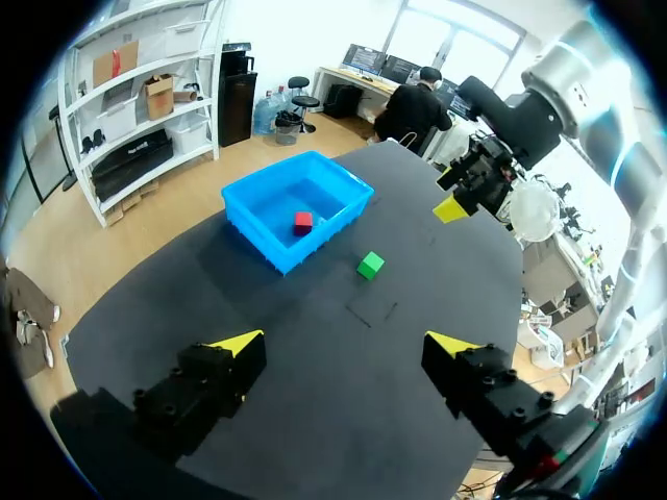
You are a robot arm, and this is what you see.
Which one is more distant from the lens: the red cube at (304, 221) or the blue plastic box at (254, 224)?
the red cube

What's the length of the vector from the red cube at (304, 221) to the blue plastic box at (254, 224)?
9.6 centimetres

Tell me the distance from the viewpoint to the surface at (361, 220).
45.0 centimetres

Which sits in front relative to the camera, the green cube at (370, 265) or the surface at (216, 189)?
the green cube at (370, 265)

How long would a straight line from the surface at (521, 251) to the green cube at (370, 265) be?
69.3 centimetres

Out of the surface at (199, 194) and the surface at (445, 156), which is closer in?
the surface at (199, 194)

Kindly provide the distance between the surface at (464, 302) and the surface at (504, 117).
36.9 centimetres

